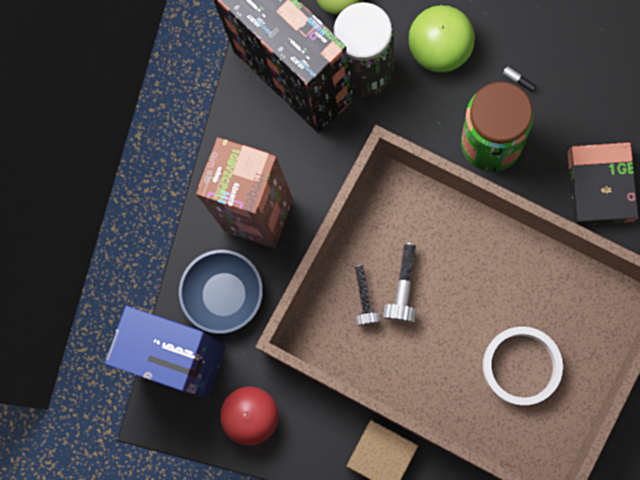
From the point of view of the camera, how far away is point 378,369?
1.387 metres

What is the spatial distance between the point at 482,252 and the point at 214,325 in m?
0.340

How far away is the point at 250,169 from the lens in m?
1.231

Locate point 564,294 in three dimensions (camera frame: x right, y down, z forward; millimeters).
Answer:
(296, 66, 1389)

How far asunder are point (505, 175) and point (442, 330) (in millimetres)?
210

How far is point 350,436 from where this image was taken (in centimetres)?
137.7

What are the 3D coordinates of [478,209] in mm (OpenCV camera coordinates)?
(196, -38, 1415)

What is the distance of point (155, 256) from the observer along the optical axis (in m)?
2.155

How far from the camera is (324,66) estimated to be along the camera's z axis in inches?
49.54

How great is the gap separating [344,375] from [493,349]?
0.596 ft

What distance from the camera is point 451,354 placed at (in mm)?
1384

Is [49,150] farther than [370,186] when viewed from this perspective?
Yes

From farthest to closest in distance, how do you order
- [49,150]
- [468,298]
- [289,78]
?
[49,150] > [468,298] > [289,78]

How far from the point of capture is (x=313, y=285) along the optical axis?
141.1 cm

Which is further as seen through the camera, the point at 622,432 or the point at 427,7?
the point at 427,7

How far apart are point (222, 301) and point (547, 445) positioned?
16.85 inches

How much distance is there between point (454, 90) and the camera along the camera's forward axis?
1.449 m

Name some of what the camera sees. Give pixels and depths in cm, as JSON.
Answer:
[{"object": "bolt", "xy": [403, 290], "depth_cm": 137.6}, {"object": "jar", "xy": [367, 47], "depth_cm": 131.2}]
